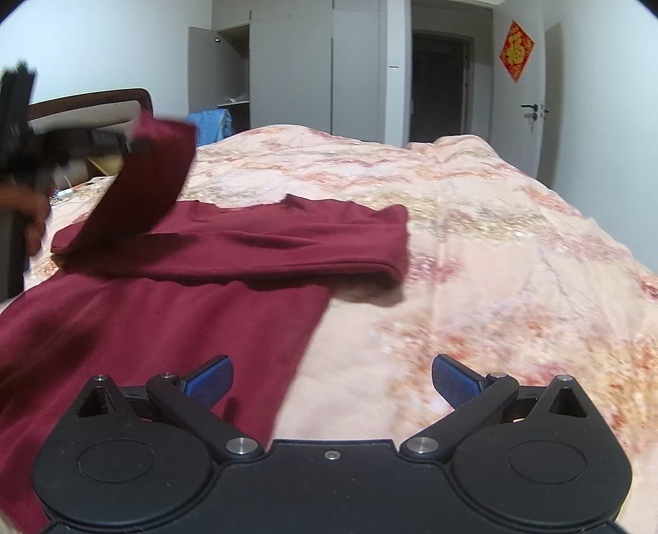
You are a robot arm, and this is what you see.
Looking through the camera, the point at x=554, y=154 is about 72 inches away.
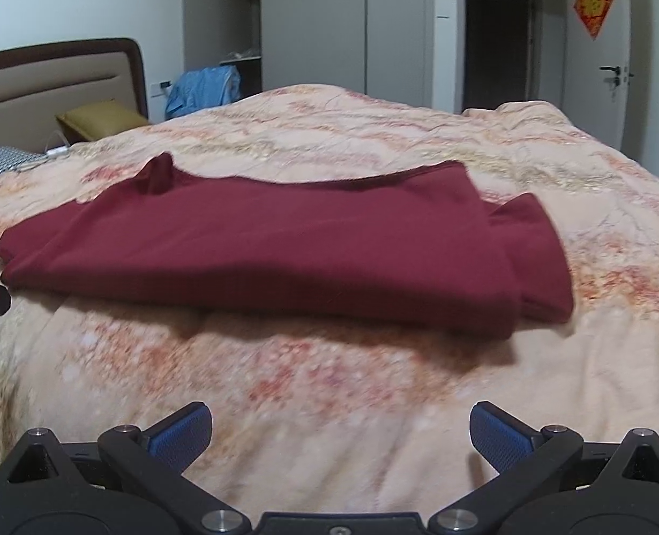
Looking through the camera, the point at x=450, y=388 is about 7 inches away.
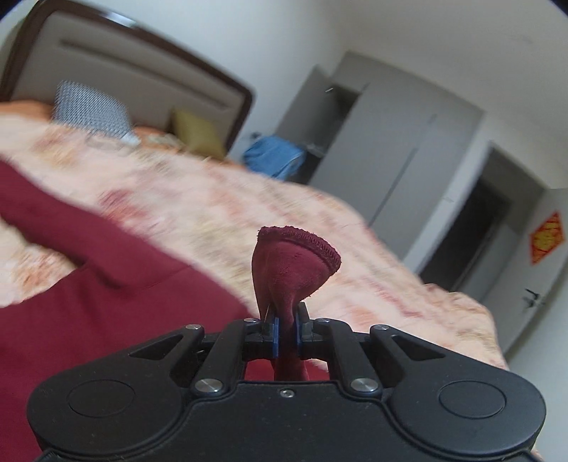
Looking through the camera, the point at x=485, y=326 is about 33 inches away.
